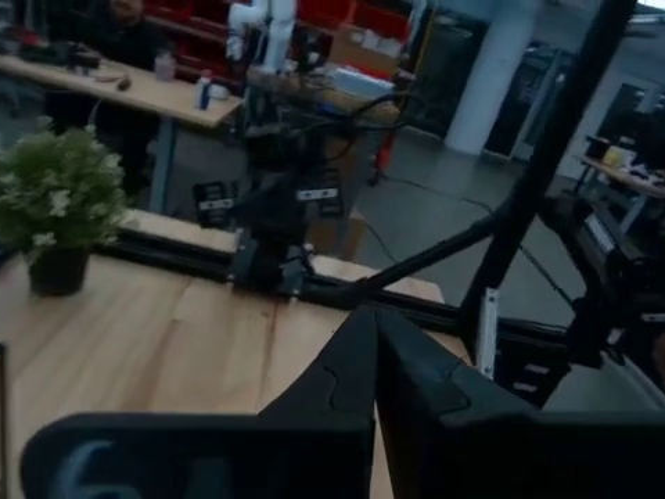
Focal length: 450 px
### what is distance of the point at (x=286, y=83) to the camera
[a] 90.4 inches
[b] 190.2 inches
a

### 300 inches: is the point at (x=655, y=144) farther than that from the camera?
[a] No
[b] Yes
a

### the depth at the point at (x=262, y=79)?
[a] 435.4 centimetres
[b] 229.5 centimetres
b

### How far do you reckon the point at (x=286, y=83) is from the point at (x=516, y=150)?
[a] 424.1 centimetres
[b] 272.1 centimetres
a

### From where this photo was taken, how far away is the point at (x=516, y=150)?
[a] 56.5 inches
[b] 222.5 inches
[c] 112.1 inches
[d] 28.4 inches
b

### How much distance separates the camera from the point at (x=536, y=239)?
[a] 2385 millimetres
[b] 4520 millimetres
b

